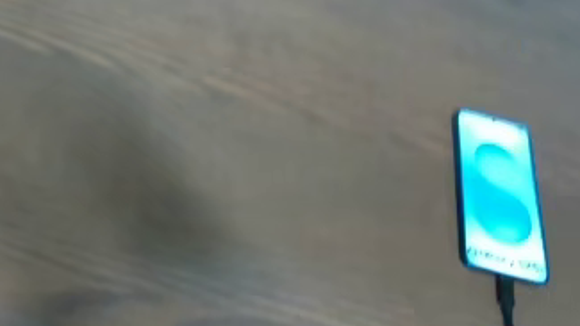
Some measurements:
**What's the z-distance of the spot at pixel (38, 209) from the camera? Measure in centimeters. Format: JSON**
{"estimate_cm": 38.4}

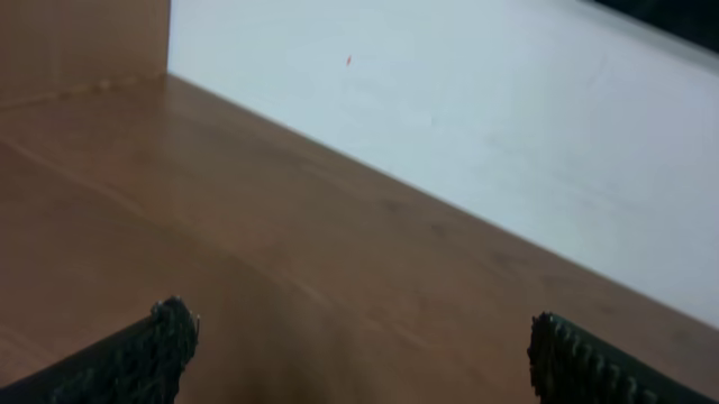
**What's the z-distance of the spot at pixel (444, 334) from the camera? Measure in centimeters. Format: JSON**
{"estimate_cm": 43.1}

